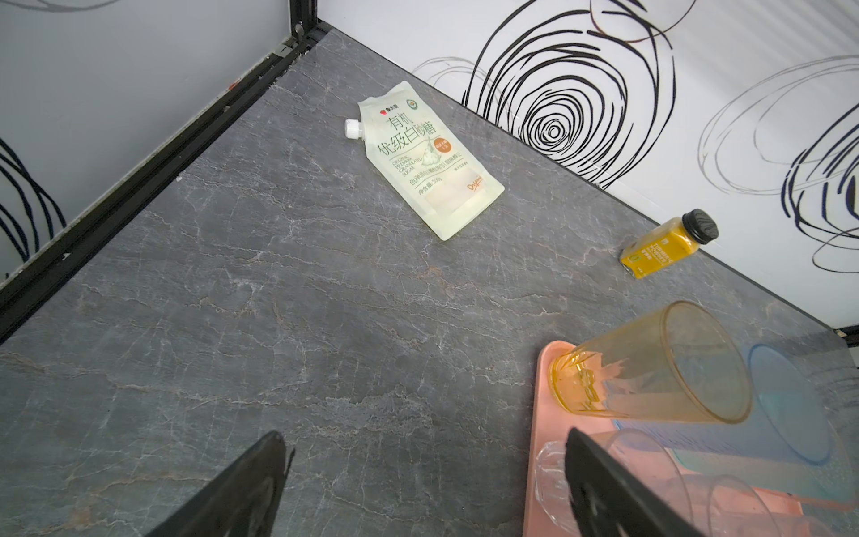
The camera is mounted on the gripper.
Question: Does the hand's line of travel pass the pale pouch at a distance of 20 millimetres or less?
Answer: no

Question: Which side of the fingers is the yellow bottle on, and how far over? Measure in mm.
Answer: Estimate: 330 millimetres right.

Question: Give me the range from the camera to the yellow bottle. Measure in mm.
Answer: 389 millimetres or so.

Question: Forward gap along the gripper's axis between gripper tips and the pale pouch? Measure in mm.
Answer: Still 351 millimetres.

